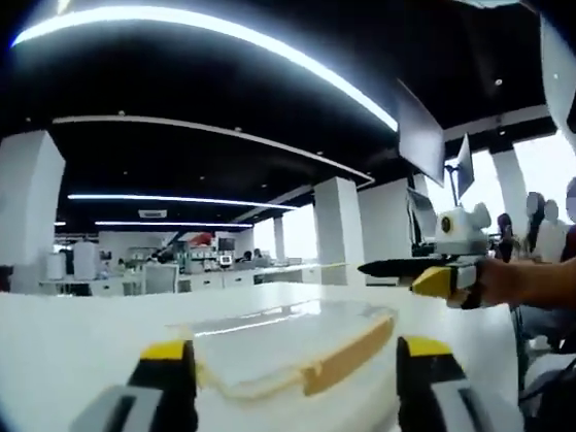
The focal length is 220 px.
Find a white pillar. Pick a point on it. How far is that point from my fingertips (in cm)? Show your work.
Where the fingertips would meet: pixel (288, 324), depth ~ 12.4 cm
White pillar: pixel (337, 204), depth ~ 468.6 cm
Forward = object depth - fingertip depth = 468.6 - 12.4 = 456.2 cm
Right of the fingertips ~ 100.1 cm
Down from the fingertips ~ -85.4 cm
Straight-line distance = sqrt(forward**2 + right**2 + down**2) = sqrt(456.2**2 + 100.1**2 + (-85.4)**2) = 474.8 cm
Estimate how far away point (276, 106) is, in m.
2.43
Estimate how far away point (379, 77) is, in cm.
184.9
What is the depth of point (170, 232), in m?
6.07
